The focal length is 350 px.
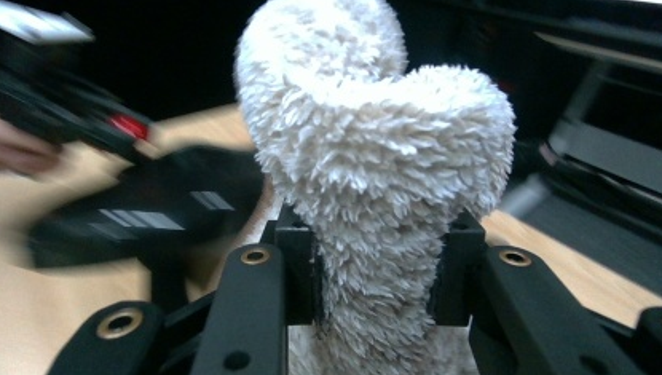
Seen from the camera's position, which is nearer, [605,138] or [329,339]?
[329,339]

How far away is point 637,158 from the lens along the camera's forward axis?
4.488 ft

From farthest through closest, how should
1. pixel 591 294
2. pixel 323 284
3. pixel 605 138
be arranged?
pixel 605 138
pixel 591 294
pixel 323 284

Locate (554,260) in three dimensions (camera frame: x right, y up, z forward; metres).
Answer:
(0.293, -0.096, 0.453)

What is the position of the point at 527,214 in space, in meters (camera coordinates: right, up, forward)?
(0.871, -0.120, 1.536)

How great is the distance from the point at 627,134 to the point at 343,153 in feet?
5.948

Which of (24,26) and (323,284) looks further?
(24,26)

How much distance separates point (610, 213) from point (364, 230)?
2005 mm

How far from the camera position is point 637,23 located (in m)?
1.159

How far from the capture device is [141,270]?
37.5 centimetres

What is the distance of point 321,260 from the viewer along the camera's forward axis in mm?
81

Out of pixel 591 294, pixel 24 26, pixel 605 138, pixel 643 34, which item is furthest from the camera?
pixel 605 138

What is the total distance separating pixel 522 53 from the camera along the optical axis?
147.5 cm

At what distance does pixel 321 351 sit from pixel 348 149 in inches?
2.06

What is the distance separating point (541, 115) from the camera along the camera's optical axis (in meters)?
1.535

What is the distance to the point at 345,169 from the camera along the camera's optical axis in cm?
7.3

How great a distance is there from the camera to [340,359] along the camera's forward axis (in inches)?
3.38

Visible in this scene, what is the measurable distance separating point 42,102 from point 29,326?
0.665 ft

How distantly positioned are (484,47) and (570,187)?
86.2 centimetres

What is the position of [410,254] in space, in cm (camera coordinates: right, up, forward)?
(1.8, -1.5, 7.6)

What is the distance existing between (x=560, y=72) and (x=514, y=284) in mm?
1694

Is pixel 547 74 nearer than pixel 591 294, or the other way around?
pixel 591 294

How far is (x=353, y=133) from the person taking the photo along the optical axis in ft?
0.232
